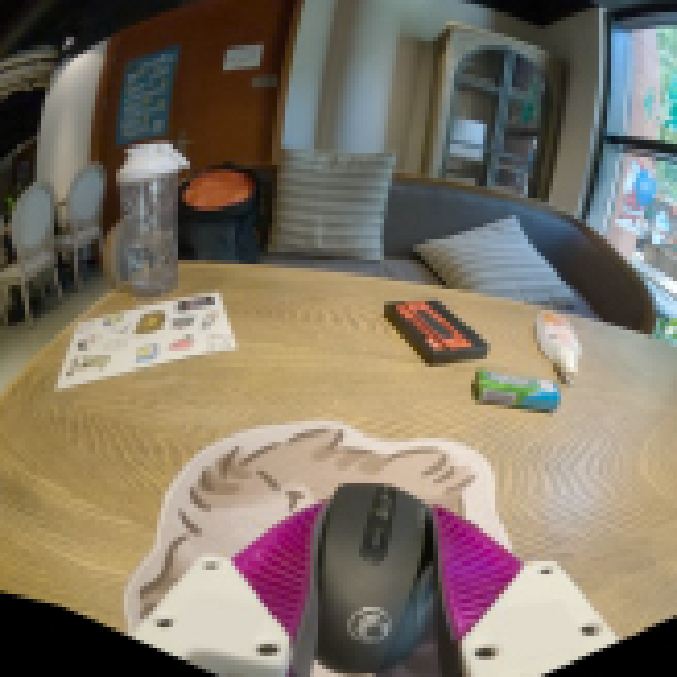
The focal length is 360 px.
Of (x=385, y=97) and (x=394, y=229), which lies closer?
(x=394, y=229)

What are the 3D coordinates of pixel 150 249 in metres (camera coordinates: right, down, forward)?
(-0.262, -0.129, 0.443)

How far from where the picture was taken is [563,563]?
0.17m

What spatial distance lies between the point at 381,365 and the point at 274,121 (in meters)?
2.70

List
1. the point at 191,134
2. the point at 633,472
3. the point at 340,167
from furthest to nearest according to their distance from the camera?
the point at 191,134
the point at 340,167
the point at 633,472

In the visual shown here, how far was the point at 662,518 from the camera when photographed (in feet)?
0.60

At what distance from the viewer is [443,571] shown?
0.09 meters

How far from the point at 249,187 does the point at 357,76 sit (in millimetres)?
1584

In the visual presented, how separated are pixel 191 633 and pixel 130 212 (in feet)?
1.59

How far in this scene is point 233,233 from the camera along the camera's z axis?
1.16m

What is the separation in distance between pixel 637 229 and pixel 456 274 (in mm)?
1279

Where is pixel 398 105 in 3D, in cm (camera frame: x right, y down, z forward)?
(36.8, -171.1, 218.8)

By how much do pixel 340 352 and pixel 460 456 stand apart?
0.553 feet

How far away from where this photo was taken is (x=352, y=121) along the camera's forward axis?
7.366 feet

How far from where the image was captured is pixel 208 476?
22.7 centimetres

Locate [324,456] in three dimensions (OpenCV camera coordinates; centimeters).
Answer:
(-1.2, 8.4, 25.2)

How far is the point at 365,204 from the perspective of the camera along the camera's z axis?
1.25 m

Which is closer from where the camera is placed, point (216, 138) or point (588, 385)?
point (588, 385)

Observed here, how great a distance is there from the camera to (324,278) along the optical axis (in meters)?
0.56

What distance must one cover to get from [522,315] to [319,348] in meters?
0.32

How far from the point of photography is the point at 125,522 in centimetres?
18.5

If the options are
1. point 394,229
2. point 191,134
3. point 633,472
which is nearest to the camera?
point 633,472
